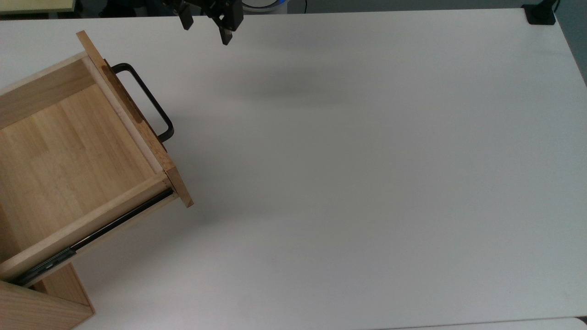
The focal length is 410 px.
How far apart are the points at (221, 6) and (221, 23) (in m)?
0.02
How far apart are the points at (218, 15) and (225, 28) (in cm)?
2.6
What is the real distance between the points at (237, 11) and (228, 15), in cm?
1.5
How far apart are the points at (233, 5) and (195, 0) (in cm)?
5.9
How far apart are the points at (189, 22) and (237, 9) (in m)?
0.12
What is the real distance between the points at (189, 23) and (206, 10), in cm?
9.2
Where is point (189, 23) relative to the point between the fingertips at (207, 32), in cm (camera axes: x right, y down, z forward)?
-3.2, -1.5, 0.3
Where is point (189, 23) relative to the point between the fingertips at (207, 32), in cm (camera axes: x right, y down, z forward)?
-3.1, -1.6, 0.5
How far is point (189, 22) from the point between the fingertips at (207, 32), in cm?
3.6
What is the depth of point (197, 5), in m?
0.61
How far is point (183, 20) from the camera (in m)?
0.66
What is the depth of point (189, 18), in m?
0.67
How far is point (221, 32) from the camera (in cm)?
63.8
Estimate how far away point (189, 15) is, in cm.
66.8
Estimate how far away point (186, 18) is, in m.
0.67
